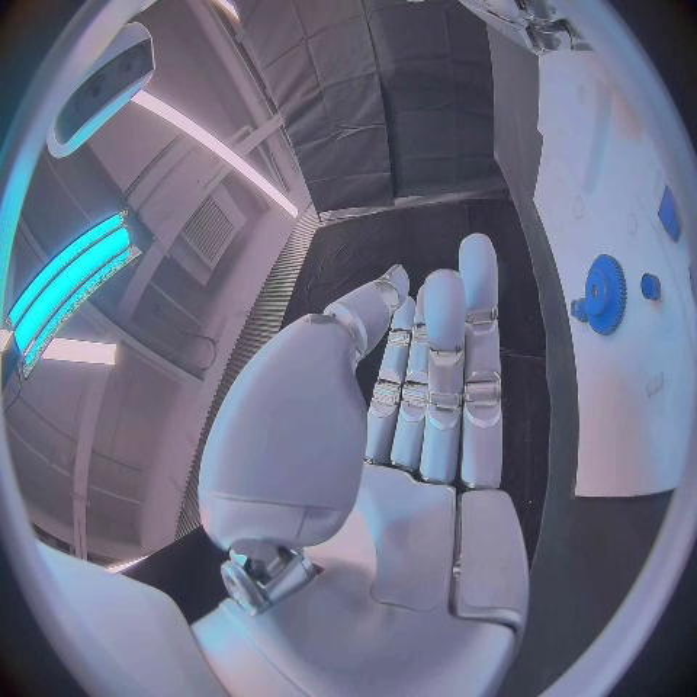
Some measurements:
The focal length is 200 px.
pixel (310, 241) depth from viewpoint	136 centimetres
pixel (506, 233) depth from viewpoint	75 centimetres
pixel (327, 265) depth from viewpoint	116 centimetres
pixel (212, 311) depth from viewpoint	149 centimetres
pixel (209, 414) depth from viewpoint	108 centimetres
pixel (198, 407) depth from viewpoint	114 centimetres
